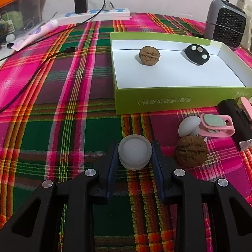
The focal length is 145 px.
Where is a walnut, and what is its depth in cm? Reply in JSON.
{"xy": [149, 55], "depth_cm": 19.5}
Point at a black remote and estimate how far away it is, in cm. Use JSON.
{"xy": [196, 53], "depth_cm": 22.3}
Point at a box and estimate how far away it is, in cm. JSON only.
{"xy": [185, 99], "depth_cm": 14.6}
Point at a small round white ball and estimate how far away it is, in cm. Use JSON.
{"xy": [134, 152], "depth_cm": 10.8}
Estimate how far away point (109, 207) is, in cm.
9.3
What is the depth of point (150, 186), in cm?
10.7
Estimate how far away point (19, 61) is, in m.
0.213
